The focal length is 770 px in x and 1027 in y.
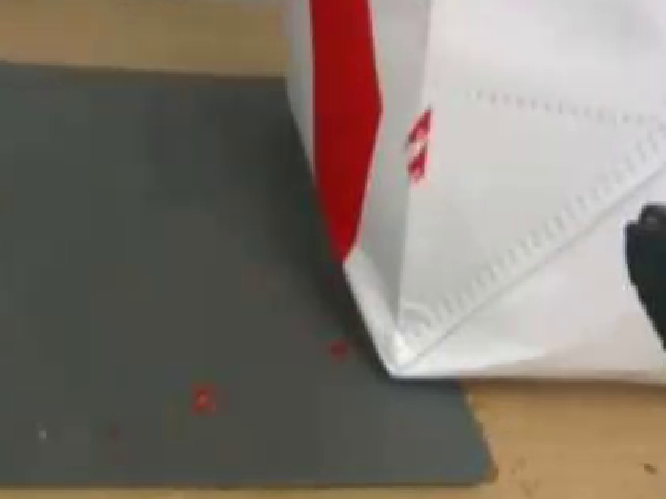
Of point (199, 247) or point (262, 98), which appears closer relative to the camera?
point (199, 247)

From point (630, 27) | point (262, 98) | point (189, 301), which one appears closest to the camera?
point (630, 27)

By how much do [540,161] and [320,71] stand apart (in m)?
0.10

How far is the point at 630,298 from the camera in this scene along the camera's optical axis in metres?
0.32

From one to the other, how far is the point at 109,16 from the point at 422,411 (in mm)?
553

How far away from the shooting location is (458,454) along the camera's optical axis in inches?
11.80

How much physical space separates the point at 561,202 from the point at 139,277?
7.58 inches

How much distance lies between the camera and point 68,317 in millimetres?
331

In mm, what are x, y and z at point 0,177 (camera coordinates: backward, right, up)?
(-429, -195, 32)

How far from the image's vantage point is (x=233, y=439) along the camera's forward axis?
288mm

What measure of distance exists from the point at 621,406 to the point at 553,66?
0.12 m

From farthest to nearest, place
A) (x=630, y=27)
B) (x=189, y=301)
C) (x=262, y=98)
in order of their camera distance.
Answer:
(x=262, y=98) → (x=189, y=301) → (x=630, y=27)

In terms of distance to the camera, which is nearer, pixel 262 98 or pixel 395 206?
pixel 395 206

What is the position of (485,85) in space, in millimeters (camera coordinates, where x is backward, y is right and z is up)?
(-291, 55, 46)

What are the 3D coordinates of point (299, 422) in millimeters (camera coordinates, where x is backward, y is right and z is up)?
(-300, -14, -50)

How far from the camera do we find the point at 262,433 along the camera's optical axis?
0.29 m

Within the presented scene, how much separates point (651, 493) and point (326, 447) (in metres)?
0.12

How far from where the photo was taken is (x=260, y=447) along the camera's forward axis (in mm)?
285

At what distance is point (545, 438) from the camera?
1.040 feet

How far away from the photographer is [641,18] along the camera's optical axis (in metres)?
0.28

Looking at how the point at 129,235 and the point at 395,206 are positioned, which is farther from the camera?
the point at 129,235

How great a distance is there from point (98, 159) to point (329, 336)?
19.8cm

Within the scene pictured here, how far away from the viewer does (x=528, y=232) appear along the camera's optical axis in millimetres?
308
